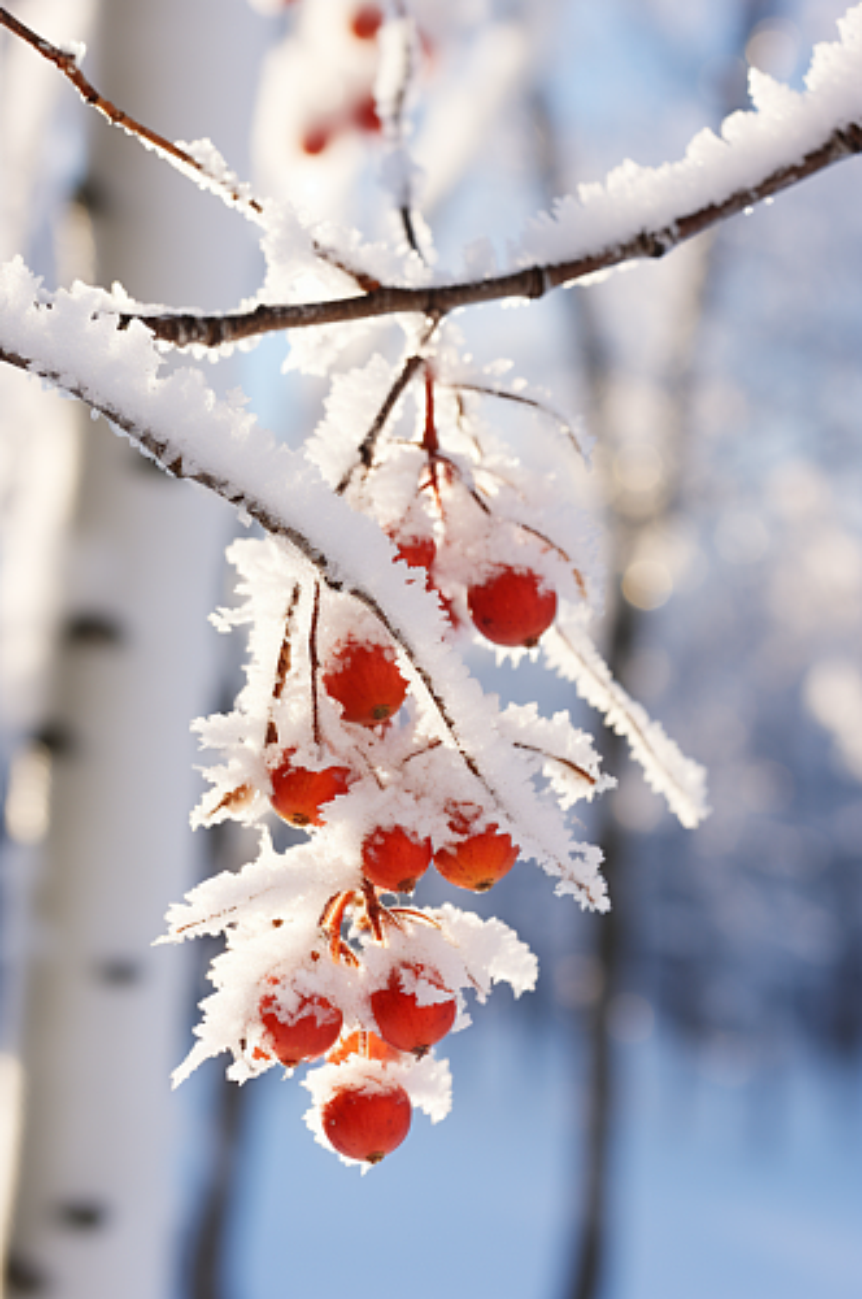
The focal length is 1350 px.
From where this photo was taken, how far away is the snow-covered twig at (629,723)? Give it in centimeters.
17.0 centimeters.
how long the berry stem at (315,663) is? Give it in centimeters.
1.9 centimeters.
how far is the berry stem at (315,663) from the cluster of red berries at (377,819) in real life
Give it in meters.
0.019 meters.
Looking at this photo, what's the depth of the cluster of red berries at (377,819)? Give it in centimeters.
14.8 centimeters.
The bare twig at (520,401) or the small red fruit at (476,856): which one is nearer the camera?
The small red fruit.
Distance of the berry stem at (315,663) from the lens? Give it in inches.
5.9 inches.
